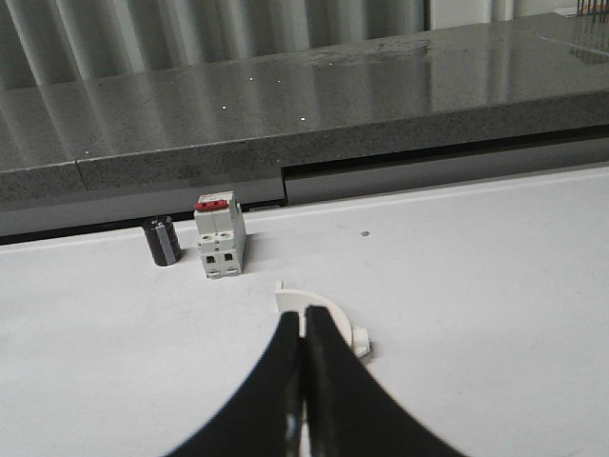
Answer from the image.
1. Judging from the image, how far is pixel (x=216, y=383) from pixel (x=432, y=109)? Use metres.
Best guess: 0.374 metres.
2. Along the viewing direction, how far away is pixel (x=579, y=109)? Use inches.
Close to 20.4 inches.
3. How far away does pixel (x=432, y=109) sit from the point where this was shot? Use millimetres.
Roughly 534 millimetres.
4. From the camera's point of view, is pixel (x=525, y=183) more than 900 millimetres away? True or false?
false
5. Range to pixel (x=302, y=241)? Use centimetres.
Depth: 50.1 centimetres.
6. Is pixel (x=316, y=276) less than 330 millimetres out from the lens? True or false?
false
